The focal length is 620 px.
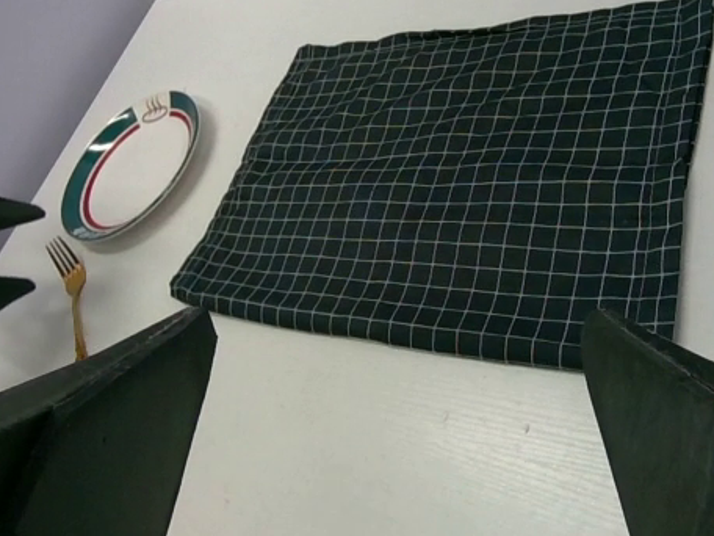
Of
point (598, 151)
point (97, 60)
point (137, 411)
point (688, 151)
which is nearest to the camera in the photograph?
point (137, 411)

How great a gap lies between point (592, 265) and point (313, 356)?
0.683ft

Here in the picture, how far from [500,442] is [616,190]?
0.178 m

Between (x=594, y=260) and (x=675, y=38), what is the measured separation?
0.187 m

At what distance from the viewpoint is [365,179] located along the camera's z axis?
51.1 cm

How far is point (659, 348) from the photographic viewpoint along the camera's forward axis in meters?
0.107

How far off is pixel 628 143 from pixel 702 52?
8.6 centimetres

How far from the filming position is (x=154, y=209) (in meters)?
0.653

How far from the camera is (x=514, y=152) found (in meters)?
0.448

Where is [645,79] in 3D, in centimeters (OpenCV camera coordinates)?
(20.7, -13.5, 42.2)

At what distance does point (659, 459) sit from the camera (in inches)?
4.00

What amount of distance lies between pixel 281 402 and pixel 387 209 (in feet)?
0.543

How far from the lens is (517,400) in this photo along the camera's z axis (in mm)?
371

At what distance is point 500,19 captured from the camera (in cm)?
52.8

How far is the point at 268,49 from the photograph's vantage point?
693mm

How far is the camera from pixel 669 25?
0.432 m

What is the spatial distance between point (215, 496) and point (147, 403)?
14.47 inches

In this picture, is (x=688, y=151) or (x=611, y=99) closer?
(x=688, y=151)

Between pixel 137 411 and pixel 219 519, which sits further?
pixel 219 519

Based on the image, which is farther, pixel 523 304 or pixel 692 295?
pixel 523 304

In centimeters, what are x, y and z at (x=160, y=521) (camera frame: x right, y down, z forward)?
(-3.8, 4.8, 12.3)

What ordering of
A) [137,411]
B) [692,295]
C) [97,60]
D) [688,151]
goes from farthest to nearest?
1. [97,60]
2. [688,151]
3. [692,295]
4. [137,411]

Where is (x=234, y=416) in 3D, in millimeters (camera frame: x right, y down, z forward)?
(-91, 110, 475)
